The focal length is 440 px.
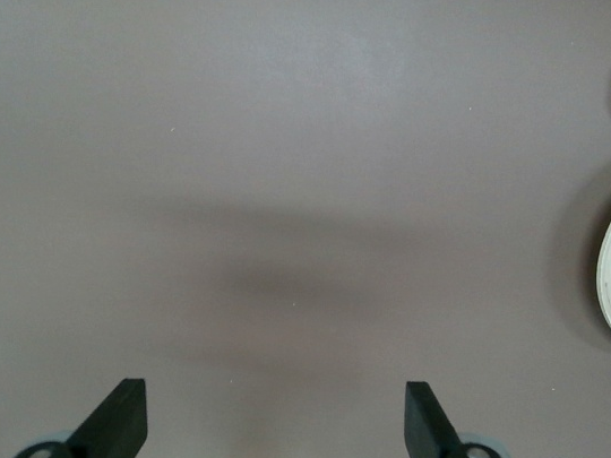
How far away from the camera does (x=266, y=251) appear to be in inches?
22.90

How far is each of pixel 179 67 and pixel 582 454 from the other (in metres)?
0.78

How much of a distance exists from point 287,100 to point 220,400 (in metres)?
0.43

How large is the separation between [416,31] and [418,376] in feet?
1.49

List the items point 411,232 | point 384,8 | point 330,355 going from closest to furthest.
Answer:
point 384,8 → point 411,232 → point 330,355

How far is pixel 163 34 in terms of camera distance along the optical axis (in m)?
0.52

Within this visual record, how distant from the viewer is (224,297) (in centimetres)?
59.9

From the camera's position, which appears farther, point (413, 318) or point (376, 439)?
point (376, 439)

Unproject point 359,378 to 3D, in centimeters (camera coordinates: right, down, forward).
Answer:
(7.6, 21.2, 62.2)

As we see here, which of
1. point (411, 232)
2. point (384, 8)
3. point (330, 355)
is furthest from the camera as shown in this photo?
point (330, 355)

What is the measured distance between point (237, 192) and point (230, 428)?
0.35 m

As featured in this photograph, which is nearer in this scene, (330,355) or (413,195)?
(413,195)

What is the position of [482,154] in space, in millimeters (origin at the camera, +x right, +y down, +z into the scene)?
(222, -93, 546)

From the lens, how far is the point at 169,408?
643 mm

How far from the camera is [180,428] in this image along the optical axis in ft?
2.13

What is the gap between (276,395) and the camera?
63.2cm

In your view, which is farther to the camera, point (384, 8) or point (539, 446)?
point (539, 446)

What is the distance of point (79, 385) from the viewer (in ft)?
2.09

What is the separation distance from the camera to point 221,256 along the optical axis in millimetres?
586

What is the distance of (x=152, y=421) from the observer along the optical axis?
648mm

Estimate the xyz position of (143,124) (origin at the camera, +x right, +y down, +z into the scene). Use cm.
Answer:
(-20.5, -13.1, 55.0)

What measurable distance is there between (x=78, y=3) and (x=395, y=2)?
1.240 feet

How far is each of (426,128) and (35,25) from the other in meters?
0.49
